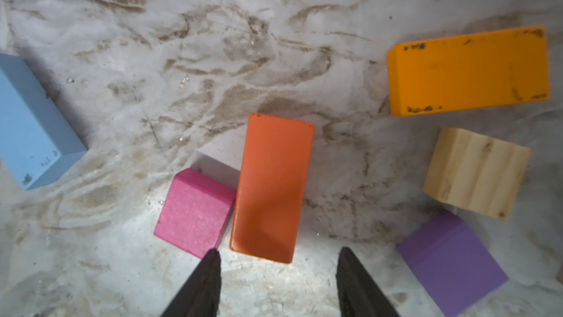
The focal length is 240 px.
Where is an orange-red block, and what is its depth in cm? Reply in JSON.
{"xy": [273, 185], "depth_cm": 10.8}
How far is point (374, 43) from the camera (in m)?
0.116
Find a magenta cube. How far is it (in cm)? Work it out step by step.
Position in the image: (193, 212)
Edges: (165, 201), (226, 226)
Size in the image = √((226 - 165)² + (226 - 201)²) = 66 px
Actual size ≈ 3.0 cm
Depth = focal length · actual size / size in the image = 240 · 3.0 / 66 = 10.9 cm
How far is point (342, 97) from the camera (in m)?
0.118
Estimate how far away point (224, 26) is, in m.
0.123
